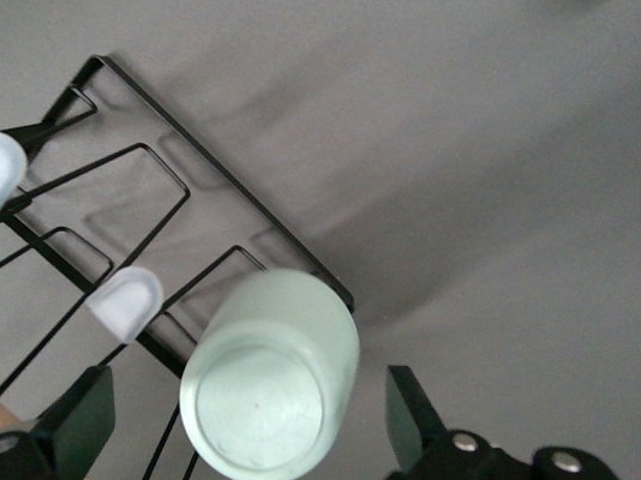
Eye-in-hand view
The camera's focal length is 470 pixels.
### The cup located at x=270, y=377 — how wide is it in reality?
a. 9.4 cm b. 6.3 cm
b. 6.3 cm

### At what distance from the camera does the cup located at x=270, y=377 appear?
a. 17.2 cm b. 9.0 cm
a. 17.2 cm

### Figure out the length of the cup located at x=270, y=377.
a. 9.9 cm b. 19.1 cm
a. 9.9 cm

